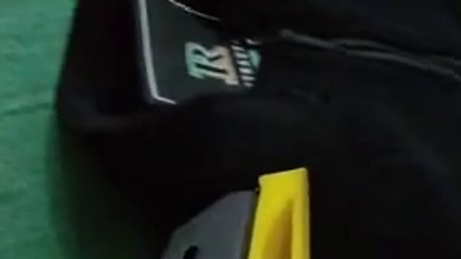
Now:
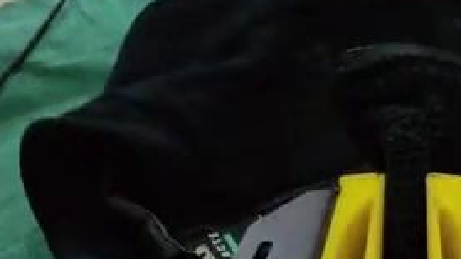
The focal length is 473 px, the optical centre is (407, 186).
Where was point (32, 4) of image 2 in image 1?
out of view
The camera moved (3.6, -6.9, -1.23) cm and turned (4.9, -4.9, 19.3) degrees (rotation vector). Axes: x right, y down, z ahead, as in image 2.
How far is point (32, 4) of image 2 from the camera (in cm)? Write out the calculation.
In image 1: out of view, so can't triangulate
Depth by eye ≈ 44.6 cm
